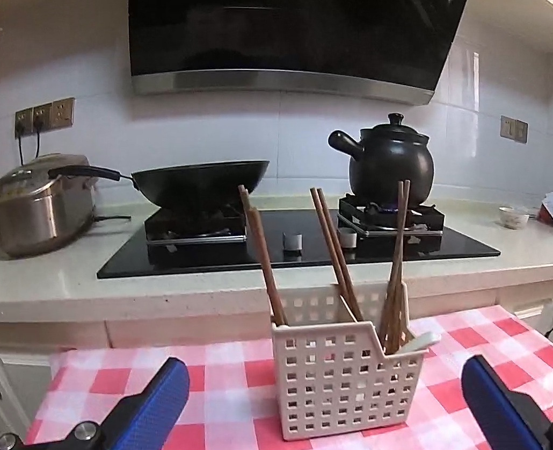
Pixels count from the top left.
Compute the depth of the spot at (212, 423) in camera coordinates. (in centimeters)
31.9 cm
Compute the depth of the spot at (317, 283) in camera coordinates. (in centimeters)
47.0 cm
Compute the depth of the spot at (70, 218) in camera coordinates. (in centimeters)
69.6 cm
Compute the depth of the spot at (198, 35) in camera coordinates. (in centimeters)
74.8 cm
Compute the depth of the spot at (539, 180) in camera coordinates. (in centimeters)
116.4 cm
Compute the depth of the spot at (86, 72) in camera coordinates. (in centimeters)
86.4 cm
